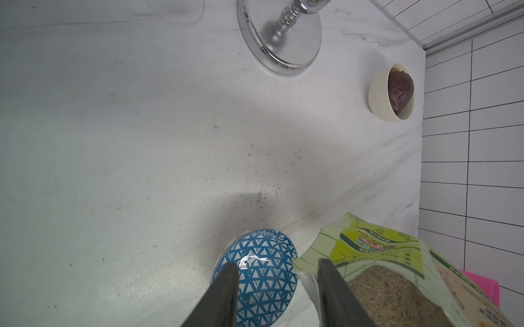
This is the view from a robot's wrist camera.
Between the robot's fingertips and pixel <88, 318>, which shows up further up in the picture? The robot's fingertips.
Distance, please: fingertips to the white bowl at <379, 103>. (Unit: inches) Approximately 15.2 inches.
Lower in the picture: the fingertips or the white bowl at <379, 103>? The fingertips.
